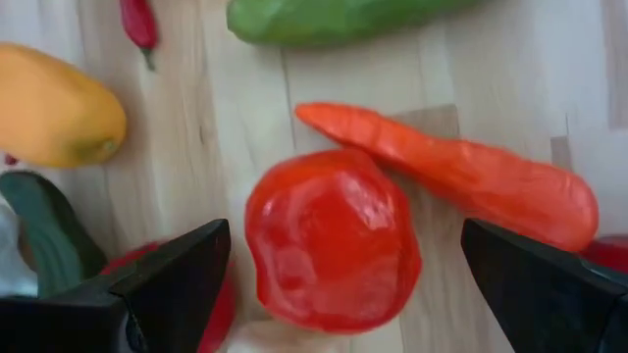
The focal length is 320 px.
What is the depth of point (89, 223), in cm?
19.6
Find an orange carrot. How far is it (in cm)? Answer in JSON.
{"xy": [513, 191], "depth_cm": 14.1}
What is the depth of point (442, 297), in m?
0.17
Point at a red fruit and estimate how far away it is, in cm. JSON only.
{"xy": [332, 240], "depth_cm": 12.7}
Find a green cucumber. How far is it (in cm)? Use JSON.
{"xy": [71, 260], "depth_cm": 17.1}
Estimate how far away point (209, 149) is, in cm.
18.6
